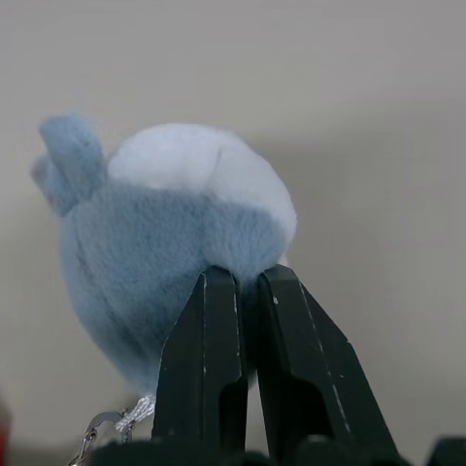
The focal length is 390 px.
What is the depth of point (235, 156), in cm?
10.3
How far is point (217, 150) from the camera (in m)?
0.104
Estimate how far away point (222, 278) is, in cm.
8.1
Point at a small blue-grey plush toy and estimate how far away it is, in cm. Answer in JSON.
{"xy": [183, 201], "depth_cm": 9.3}
